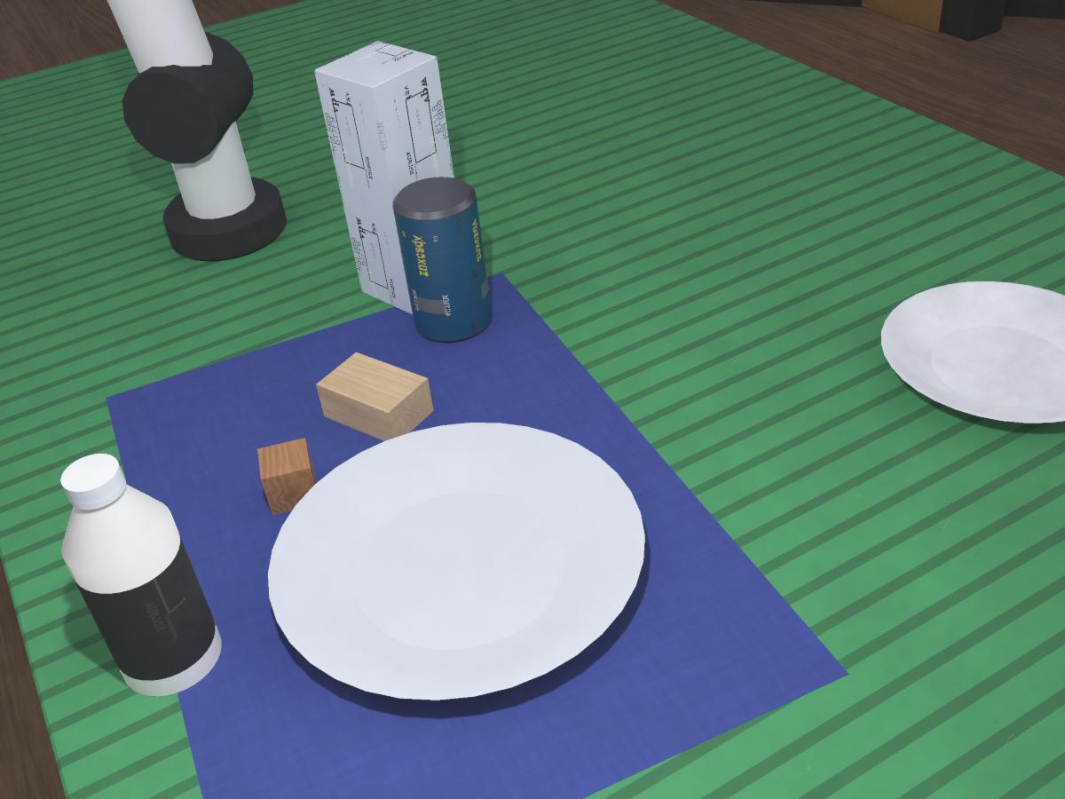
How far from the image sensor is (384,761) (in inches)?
24.15

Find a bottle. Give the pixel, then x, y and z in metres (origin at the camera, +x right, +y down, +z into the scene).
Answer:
(137,580), at (-0.215, 0.098, 0.605)

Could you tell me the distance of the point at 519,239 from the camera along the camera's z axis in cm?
104.6

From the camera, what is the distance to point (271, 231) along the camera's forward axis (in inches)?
42.18

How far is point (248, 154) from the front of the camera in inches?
48.96

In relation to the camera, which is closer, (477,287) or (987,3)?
(477,287)

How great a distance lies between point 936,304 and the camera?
0.879 m

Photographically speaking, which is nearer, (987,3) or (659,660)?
(659,660)

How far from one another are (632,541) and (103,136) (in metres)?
0.936

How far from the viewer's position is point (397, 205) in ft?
2.832

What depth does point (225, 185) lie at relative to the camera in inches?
41.02

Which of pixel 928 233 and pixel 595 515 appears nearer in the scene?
pixel 595 515

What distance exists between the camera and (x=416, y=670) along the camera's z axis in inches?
25.39

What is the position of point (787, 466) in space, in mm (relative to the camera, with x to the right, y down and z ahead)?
(177, 46, 771)

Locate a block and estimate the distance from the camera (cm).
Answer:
(286, 474), 75.9 cm

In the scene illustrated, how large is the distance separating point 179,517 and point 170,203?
42.4 cm

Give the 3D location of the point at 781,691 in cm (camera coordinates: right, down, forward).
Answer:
(14.0, 16.4, 62.7)

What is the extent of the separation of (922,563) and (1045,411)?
6.69 inches

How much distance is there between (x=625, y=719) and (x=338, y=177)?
519mm
